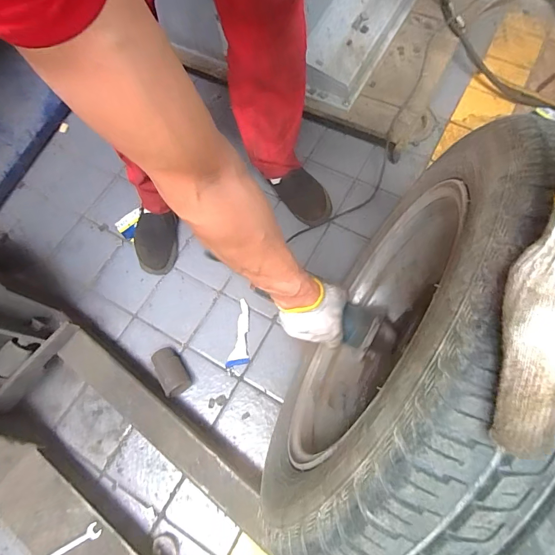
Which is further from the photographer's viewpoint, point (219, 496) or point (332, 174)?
point (332, 174)

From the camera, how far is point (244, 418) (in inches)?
31.52

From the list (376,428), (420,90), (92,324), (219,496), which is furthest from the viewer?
(420,90)

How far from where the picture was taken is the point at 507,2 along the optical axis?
3.807ft

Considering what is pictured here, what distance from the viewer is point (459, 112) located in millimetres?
1065

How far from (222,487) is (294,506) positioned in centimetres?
40.0

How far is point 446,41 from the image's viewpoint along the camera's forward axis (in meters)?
1.047

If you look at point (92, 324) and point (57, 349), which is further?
point (92, 324)

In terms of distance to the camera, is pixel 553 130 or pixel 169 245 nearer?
pixel 553 130

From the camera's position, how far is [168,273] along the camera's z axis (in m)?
0.928

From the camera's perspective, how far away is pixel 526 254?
0.213 metres

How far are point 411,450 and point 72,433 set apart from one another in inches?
32.34

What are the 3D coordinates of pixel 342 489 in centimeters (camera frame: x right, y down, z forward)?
(4.9, 15.9, 27.2)

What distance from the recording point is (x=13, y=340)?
2.369 ft

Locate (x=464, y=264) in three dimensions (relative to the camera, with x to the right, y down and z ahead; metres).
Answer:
(0.139, -0.009, 0.267)

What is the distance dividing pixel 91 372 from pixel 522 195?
82.4 centimetres

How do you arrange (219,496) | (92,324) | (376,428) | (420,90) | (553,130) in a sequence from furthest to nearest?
(420,90), (92,324), (219,496), (553,130), (376,428)

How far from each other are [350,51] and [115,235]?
0.814m

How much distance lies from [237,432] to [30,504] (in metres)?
0.412

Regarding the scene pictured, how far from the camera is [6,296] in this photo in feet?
2.124

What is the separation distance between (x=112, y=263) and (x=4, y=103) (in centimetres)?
60.7

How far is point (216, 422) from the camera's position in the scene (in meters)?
0.802

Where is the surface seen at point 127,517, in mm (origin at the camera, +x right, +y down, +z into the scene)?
(-304, 484, 739)
